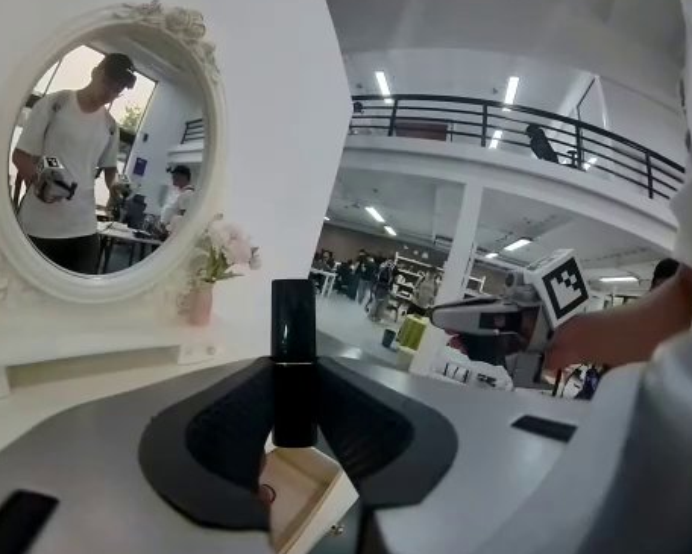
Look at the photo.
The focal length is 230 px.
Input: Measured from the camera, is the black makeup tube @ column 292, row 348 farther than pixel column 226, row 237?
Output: no
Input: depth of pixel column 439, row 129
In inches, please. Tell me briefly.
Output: The distance from the camera to pixel column 439, row 129 is 125.4in.
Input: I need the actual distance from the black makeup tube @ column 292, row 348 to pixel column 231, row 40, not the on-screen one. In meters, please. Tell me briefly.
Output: The black makeup tube @ column 292, row 348 and pixel column 231, row 40 are 0.758m apart.
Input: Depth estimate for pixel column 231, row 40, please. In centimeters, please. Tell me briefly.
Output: The range from the camera to pixel column 231, row 40 is 36.7cm.
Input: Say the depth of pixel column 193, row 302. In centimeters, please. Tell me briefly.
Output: From where the picture was taken, pixel column 193, row 302 is about 53.4cm away.
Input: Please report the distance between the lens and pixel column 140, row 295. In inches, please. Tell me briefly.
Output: Pixel column 140, row 295 has a depth from the camera of 16.6in.
